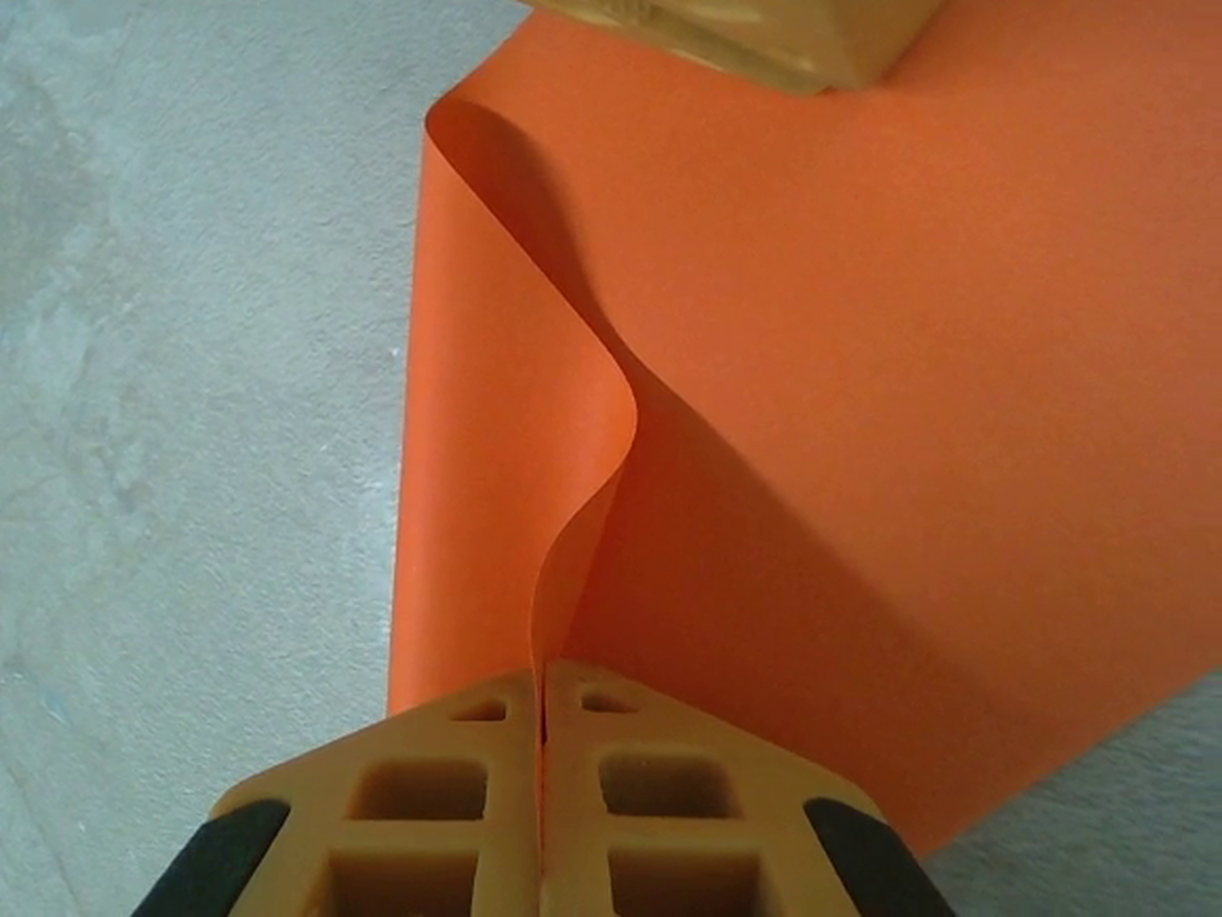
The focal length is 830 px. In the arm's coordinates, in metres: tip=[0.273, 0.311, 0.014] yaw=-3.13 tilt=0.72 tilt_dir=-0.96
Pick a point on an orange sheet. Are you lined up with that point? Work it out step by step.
Orange sheet: at (816, 401)
Going straight down, the gripper lands at: (554, 702)
Gap right in the picture ~ 0.031 m
Gap up in the picture ~ 0.033 m
Picture right, in the arm's axes = (cos(yaw), sin(yaw)) = (cos(-3.13), sin(-3.13)) = (-1.000, -0.012)
Picture up, in the arm's axes = (-sin(yaw), cos(yaw)) = (0.012, -1.000)
Move = gap right * picture right + gap up * picture up = 0.031 * (-1.000, -0.012) + 0.033 * (0.012, -1.000) = (-0.031, -0.033) m
Target = tip + move = (0.273, 0.311) + (-0.031, -0.033) = (0.242, 0.278) m
Distance to move = sqrt((-0.031)**2 + (-0.033)**2) = 0.045 m
Lined up (within 0.02 m)? 0.045 >= 0.02, so no
